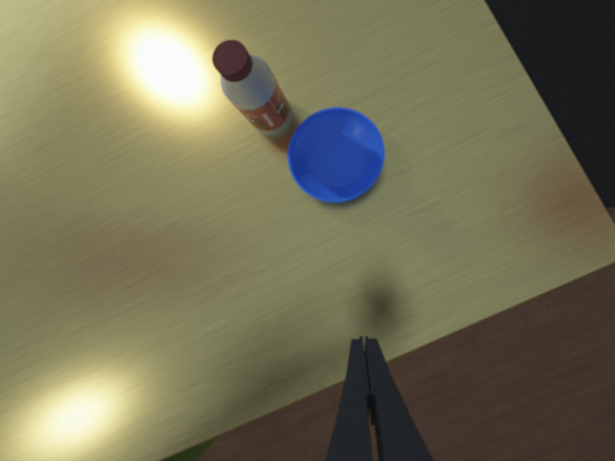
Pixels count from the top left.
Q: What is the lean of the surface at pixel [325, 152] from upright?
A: 90 degrees
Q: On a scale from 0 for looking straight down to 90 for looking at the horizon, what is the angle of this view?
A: 12 degrees
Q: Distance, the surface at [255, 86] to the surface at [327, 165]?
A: 5 inches
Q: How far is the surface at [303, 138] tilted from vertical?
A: 43 degrees
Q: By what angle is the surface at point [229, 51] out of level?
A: 0 degrees
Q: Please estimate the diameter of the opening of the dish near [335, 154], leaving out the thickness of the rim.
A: 4 inches
